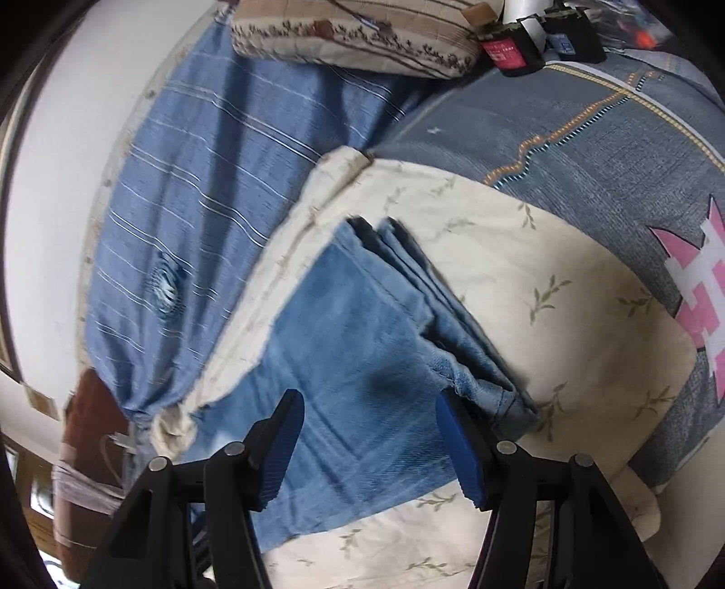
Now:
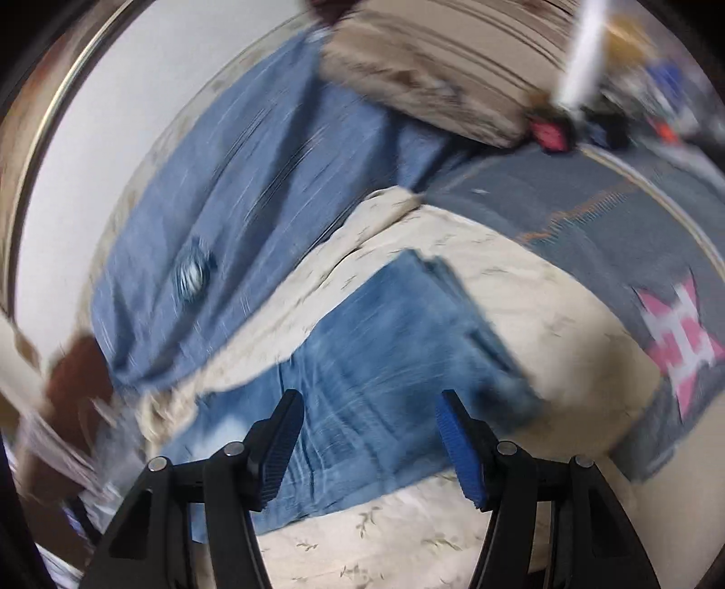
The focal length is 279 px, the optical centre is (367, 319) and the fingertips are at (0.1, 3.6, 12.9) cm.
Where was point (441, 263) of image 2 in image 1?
[394, 226]
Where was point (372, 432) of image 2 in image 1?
[329, 451]
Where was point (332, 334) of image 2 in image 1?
[285, 334]
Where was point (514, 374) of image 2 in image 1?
[497, 376]
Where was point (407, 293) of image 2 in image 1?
[354, 275]
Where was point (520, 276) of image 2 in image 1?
[492, 227]
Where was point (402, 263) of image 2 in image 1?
[343, 238]
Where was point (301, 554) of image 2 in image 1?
[303, 569]
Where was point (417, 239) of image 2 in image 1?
[370, 201]
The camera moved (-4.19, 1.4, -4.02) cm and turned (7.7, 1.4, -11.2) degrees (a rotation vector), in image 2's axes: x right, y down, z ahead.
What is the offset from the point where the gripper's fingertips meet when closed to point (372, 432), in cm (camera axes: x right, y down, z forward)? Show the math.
In image 1: (329, 451)
Lens distortion: small
Without the rotation = (329, 451) rotated by (-7.7, -1.4, 11.2) degrees = (288, 489)
Shift in x = 288 − 372 = -84 px
Pixels from centre = 288 − 367 = -79 px
Depth = (focal length × move right − pixels from centre × move ahead) / shift = (279 × (-4.19) − (-79) × (-4.02)) / (-84) = (-1169.01 − 317.58) / (-84) = -1486.59 / (-84) = 17.7 cm
Right of the camera ≈ 0.3 cm
Down from the camera ≈ 7.6 cm
From the fingertips = (right, down, depth) − fingertips = (0.3, 7.6, 17.7) − (0.1, 3.6, 12.9) = (0.2, 4.0, 4.8) cm
Between the fingers? no
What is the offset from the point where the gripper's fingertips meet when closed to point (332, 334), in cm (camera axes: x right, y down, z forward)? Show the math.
In image 1: (285, 334)
Lens distortion: small
Without the rotation = (285, 334) rotated by (-7.7, -1.4, 11.2) degrees = (271, 355)
Shift in x = 271 − 332 = -61 px
Pixels from centre = 271 − 367 = -96 px
Depth = (focal length × move right − pixels from centre × move ahead) / shift = (279 × (-4.19) − (-96) × (-4.02)) / (-61) = (-1169.01 − 385.92) / (-61) = -1554.93 / (-61) = 25.5 cm
Right of the camera = (x − centre x) × depth / focal length = (332 − 367) × 25.5 / 279 = -3.2 cm
Down from the camera = (y − centre y) × depth / focal length = (334 − 319) × 25.5 / 279 = 1.4 cm
From the fingertips = (right, down, depth) − fingertips = (-3.2, 1.4, 25.5) − (0.1, 3.6, 12.9) = (-3.3, -2.2, 12.6) cm
Between the fingers? no
